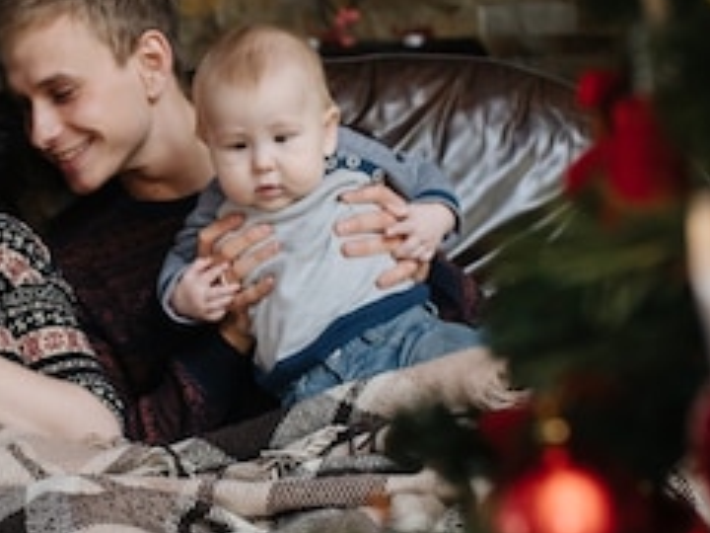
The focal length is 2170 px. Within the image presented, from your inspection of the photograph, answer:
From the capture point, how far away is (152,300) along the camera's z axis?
293 centimetres

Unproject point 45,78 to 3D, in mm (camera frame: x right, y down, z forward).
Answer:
(-410, -250, 2865)

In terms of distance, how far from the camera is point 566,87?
336cm

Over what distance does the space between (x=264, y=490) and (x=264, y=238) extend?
47cm

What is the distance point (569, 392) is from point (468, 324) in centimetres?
209

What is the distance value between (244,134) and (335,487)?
0.56m

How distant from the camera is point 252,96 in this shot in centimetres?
272

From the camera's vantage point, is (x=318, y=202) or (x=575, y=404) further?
(x=318, y=202)

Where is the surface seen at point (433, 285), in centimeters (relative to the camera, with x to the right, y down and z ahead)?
(10, 3, 292)

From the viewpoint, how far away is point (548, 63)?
5.53 m

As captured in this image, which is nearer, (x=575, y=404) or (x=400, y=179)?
(x=575, y=404)

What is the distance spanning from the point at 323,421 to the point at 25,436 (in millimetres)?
359

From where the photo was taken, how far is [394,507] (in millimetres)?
2347

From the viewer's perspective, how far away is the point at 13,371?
2.64 metres

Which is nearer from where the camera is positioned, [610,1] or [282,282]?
[610,1]

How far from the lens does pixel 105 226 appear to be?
9.80 ft

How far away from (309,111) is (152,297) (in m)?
0.36

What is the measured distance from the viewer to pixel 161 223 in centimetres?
299

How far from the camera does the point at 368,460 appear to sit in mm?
2480

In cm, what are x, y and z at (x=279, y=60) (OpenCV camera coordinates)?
(-9, -26, 272)

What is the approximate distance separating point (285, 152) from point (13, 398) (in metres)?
0.47
